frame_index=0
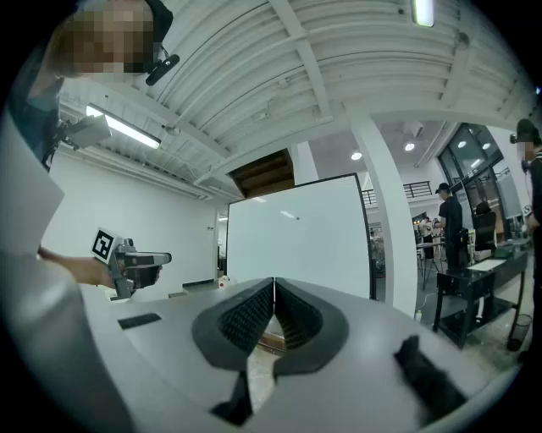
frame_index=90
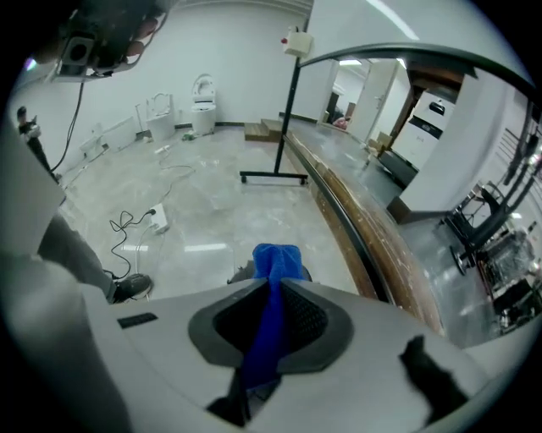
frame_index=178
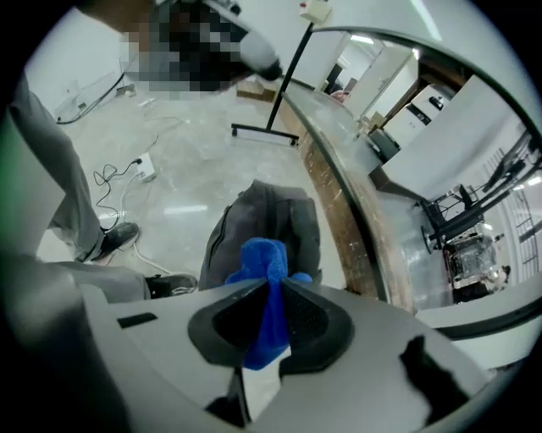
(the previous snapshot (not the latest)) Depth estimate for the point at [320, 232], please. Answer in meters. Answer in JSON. {"value_m": 0.80}
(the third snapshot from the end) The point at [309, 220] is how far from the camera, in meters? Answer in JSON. {"value_m": 0.85}
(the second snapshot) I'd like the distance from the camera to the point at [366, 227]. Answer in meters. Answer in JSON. {"value_m": 0.54}
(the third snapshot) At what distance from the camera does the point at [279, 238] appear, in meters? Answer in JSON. {"value_m": 0.21}
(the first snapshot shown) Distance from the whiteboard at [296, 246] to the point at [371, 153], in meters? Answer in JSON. {"value_m": 1.09}
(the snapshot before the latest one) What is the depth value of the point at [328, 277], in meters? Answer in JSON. {"value_m": 0.60}
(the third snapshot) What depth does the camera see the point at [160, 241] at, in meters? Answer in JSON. {"value_m": 0.44}
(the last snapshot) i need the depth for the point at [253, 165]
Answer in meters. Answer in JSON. {"value_m": 0.81}
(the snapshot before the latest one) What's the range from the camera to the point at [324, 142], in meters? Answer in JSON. {"value_m": 1.30}
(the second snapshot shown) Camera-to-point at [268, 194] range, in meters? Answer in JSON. {"value_m": 0.96}
